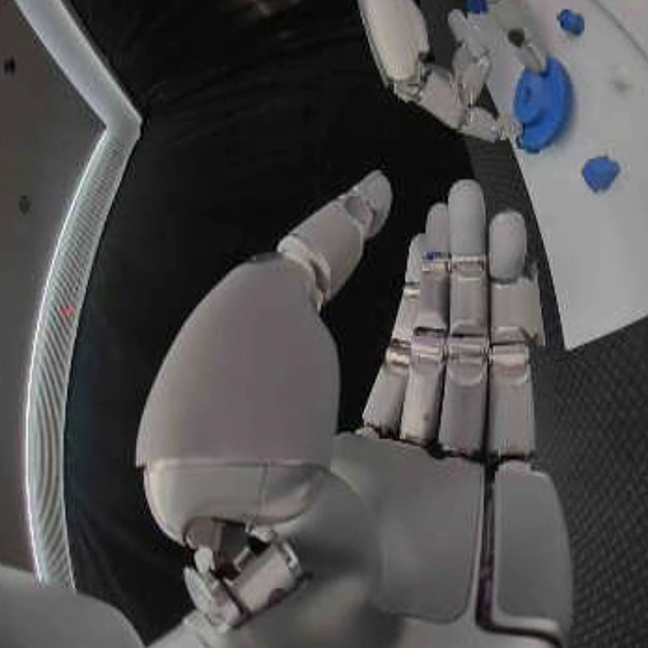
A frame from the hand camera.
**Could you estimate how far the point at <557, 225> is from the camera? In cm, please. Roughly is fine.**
15 cm

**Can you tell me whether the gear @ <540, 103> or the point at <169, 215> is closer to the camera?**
the gear @ <540, 103>

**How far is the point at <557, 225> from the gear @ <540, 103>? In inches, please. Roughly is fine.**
3 in

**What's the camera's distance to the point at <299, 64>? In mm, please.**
1100 mm

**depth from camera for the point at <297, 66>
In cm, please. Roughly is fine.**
110 cm

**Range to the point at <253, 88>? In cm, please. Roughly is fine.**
116 cm

